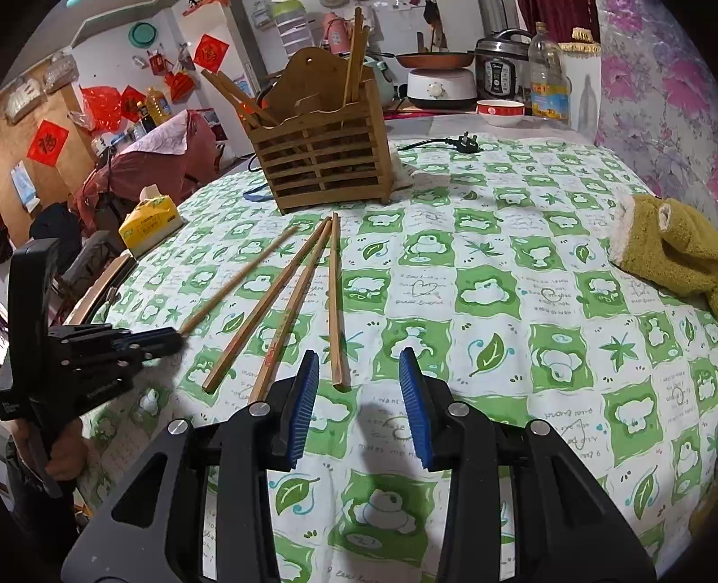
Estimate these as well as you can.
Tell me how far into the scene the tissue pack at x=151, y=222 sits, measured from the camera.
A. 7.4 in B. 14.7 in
B
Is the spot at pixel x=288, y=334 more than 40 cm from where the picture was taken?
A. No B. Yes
A
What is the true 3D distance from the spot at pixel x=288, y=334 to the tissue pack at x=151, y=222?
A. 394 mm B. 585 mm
A
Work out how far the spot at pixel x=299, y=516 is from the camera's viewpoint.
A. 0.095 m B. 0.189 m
A
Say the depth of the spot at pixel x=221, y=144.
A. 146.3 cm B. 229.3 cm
B
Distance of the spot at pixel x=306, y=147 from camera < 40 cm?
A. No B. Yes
B
